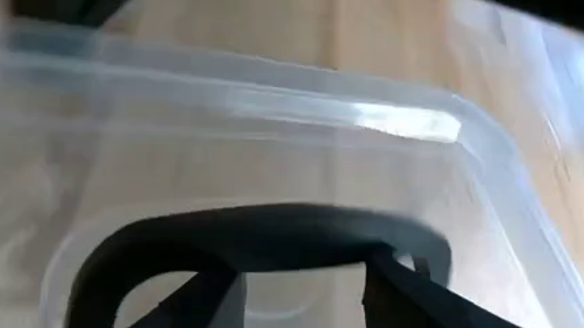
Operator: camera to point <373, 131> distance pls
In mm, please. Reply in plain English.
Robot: Approximately 203 mm.
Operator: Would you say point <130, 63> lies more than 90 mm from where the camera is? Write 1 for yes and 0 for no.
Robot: 1
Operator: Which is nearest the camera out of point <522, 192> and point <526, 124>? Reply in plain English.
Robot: Point <522, 192> is the nearer one.
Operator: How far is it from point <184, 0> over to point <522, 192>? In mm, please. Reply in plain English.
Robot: It's about 192 mm.
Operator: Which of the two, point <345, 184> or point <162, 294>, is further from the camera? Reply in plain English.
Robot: It would be point <345, 184>.
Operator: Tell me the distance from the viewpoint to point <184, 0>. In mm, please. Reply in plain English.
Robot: Depth: 185 mm.
